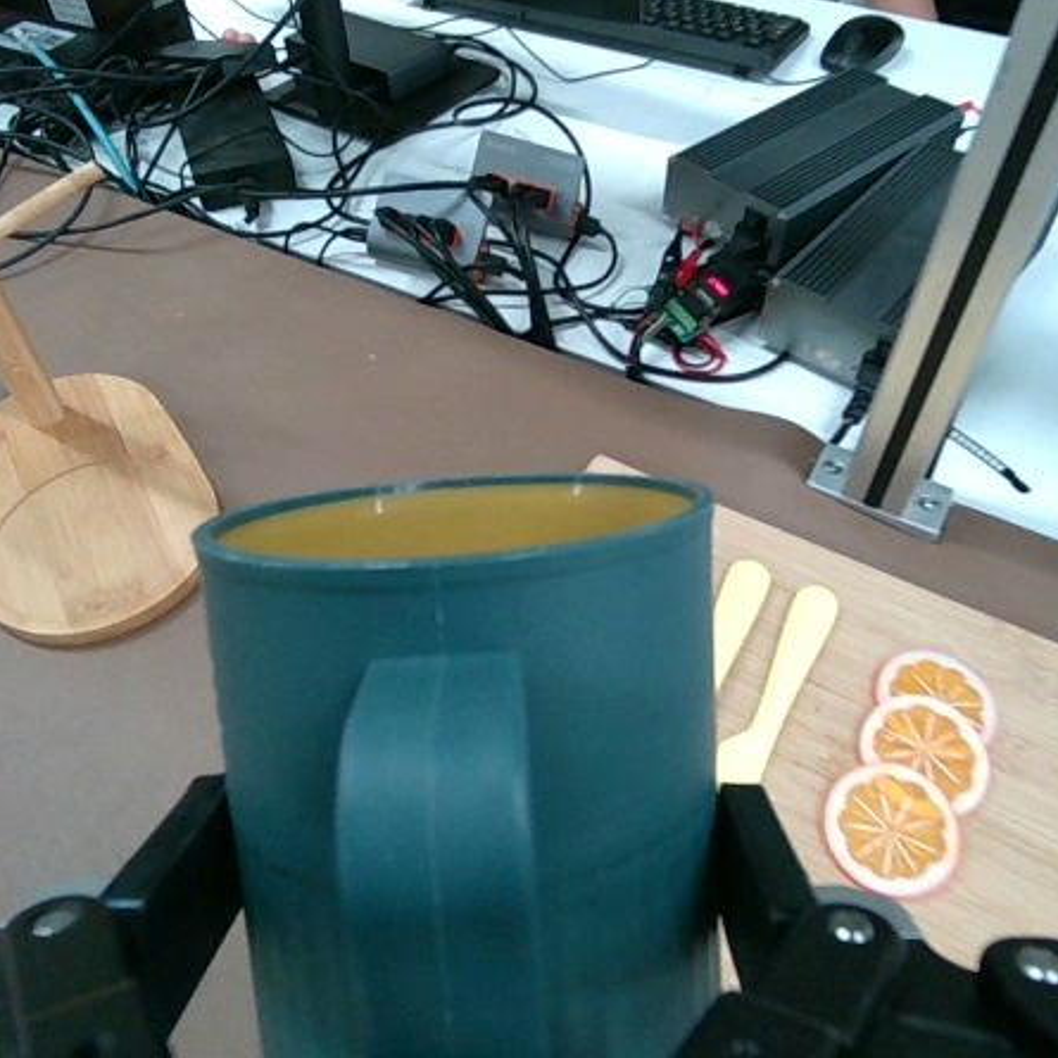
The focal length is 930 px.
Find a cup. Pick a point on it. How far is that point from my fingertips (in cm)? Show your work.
Where the fingertips would meet: at (479, 846), depth ≈ 16.4 cm
Cup: at (464, 678), depth ≈ 10.4 cm
Forward = object depth − fingertip depth = 10.4 − 16.4 = -6.0 cm
Right of the fingertips ≈ 0.2 cm
Down from the fingertips ≈ -4.2 cm
Straight-line distance = √(forward² + right² + down²) = √((-6.0)² + 0.2² + (-4.2)²) = 7.3 cm
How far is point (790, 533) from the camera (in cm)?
53.0
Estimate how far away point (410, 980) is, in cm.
9.5
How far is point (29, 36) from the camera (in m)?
0.875
